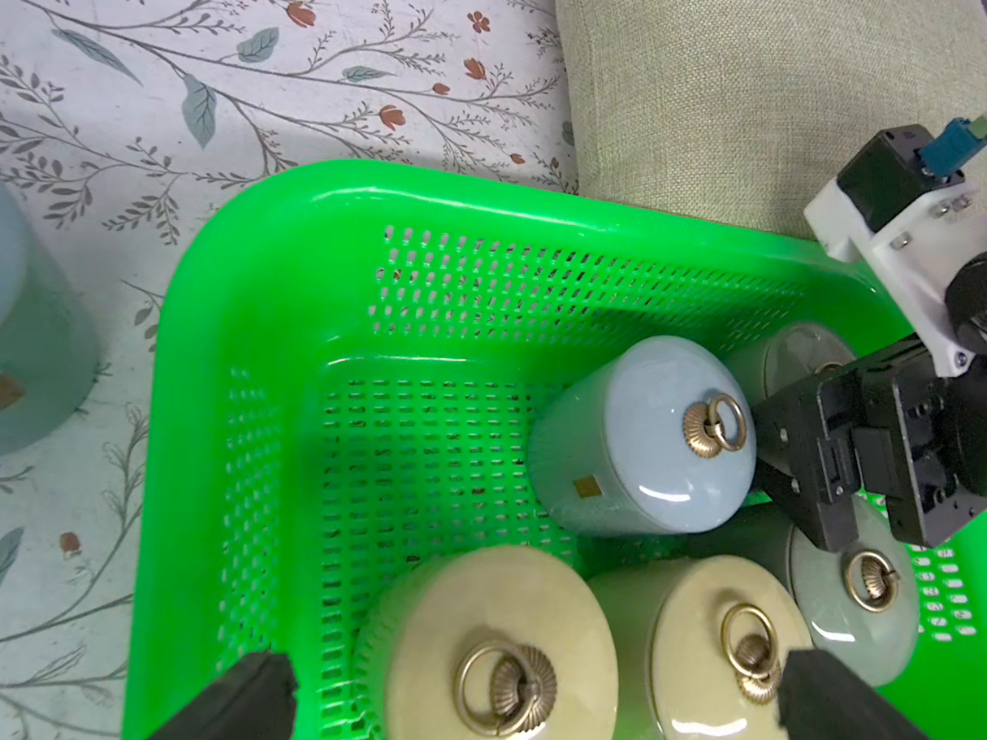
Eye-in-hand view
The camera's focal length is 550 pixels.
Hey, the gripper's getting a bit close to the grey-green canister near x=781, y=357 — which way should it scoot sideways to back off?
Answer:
left
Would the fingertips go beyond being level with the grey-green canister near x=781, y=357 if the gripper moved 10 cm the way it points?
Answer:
no
